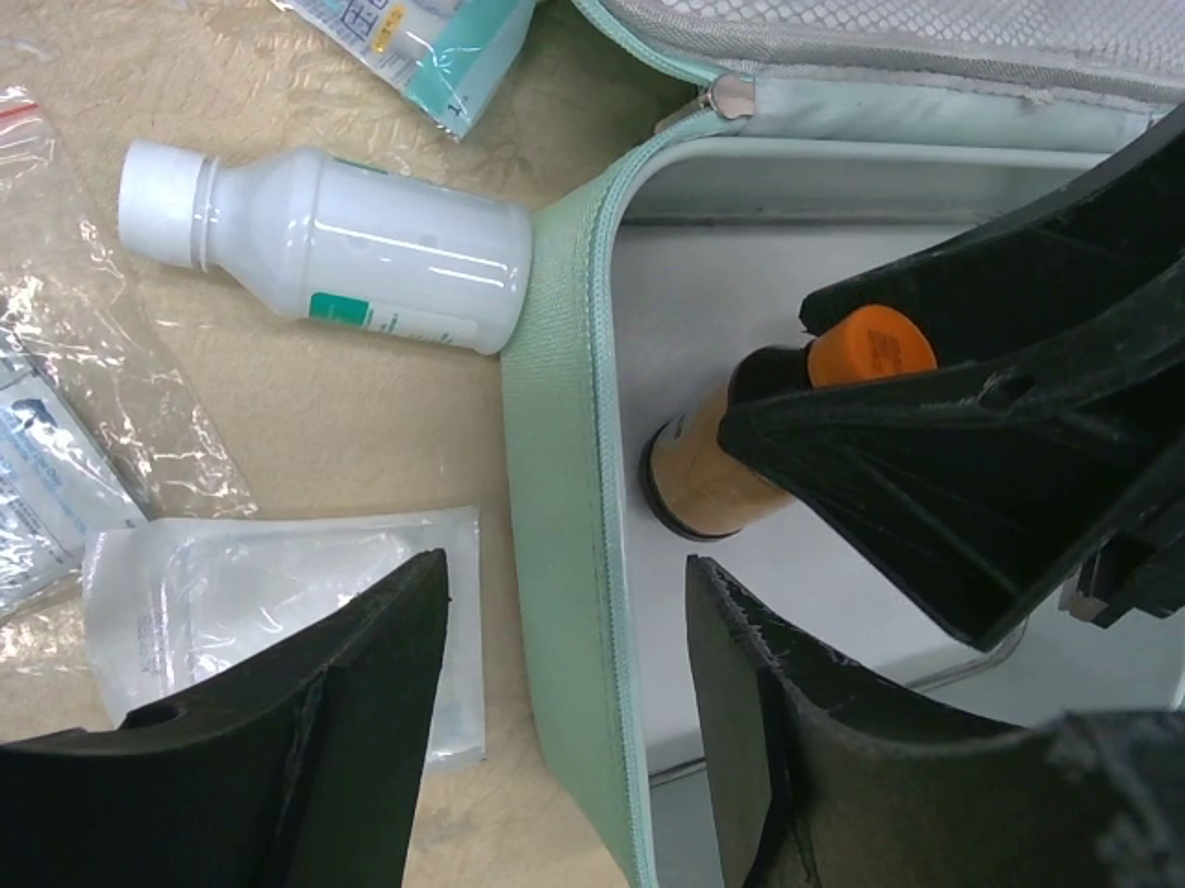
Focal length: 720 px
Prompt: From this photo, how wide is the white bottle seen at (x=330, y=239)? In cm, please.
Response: 4.2 centimetres

